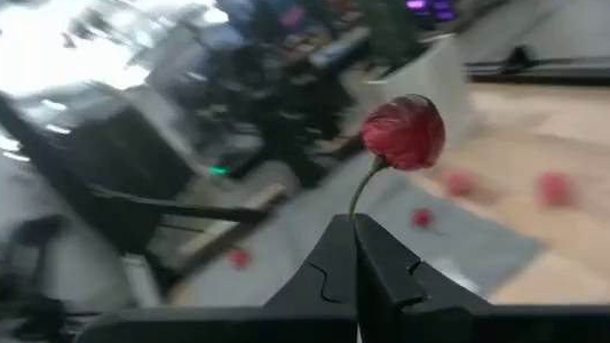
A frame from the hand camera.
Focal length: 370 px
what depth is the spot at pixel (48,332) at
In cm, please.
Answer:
About 73.9cm.
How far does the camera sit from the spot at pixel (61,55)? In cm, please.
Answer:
About 388.5cm.
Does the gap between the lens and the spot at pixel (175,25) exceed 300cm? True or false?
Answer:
True.
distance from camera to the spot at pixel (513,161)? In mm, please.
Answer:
About 442mm.
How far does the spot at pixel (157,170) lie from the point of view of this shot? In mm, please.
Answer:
About 4424mm.
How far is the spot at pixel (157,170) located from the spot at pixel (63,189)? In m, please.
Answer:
About 3.974m.
